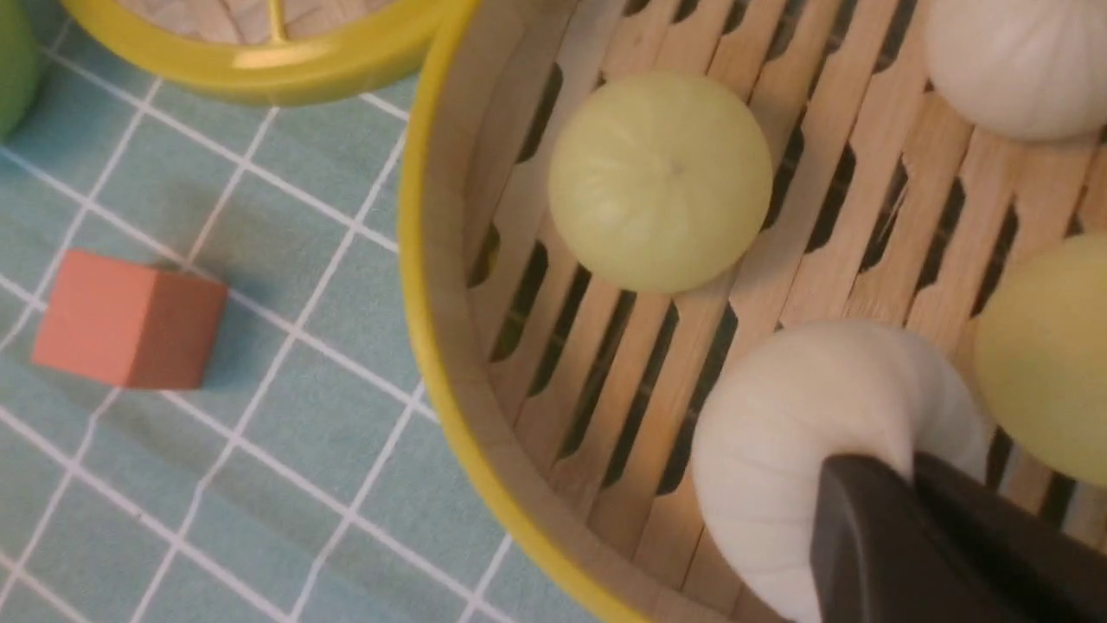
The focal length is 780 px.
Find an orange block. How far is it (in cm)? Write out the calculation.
Pixel: (128, 330)
Opposite edges: (115, 385), (143, 267)
Apparent span = sqrt((143 - 115)^2 + (385 - 267)^2) = 121 px
Physical span ≈ 3.5 cm
Depth = focal length * physical span / apparent span = 780 * 3.5 / 121 = 22.6 cm
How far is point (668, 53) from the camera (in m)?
0.21
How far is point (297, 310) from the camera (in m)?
0.26
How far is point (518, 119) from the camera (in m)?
0.21
